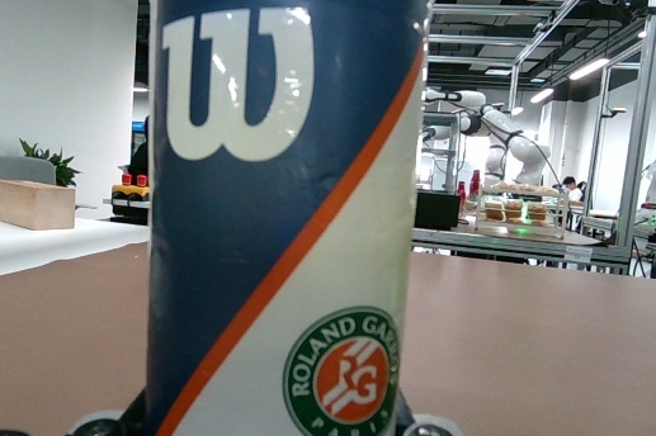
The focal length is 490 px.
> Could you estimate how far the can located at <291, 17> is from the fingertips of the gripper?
roughly 12.4 centimetres
